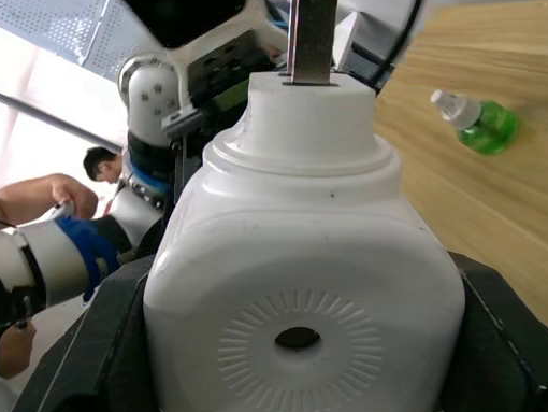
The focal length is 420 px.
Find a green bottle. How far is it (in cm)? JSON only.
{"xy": [485, 126], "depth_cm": 36.0}
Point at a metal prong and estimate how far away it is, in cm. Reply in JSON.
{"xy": [315, 2], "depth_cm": 7.0}
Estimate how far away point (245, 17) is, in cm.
16.7
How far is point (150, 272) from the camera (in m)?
0.073
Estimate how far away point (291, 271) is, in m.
0.066
